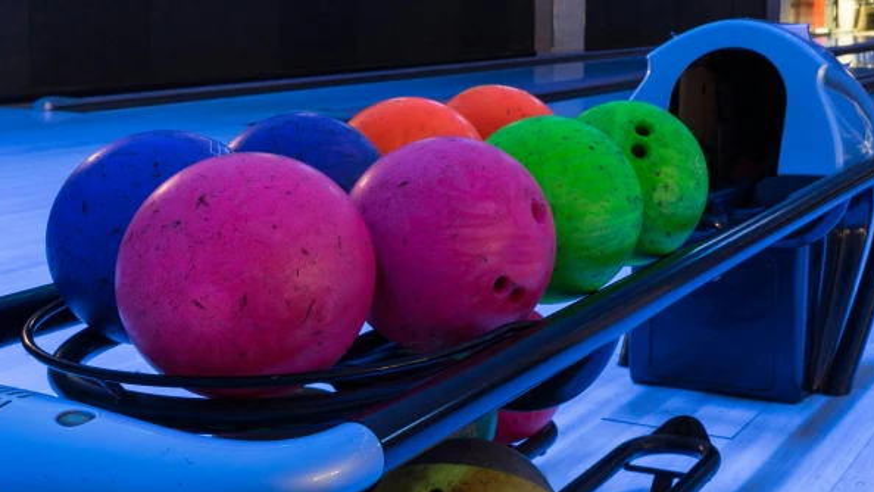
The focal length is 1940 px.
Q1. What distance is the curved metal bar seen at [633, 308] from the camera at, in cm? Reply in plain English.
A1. The range from the camera to the curved metal bar seen at [633, 308] is 211 centimetres.

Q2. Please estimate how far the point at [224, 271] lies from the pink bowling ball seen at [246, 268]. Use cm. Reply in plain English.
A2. The point at [224, 271] and the pink bowling ball seen at [246, 268] sit about 2 centimetres from each other.

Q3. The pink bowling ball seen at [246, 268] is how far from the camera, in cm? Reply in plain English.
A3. The z-distance from the camera to the pink bowling ball seen at [246, 268] is 186 centimetres.

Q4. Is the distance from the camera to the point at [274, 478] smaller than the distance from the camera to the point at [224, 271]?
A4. Yes.

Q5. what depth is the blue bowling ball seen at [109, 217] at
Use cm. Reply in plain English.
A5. The camera is separated from the blue bowling ball seen at [109, 217] by 204 centimetres.

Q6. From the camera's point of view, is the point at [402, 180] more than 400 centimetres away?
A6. No.

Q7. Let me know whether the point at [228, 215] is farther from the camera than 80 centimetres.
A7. Yes.

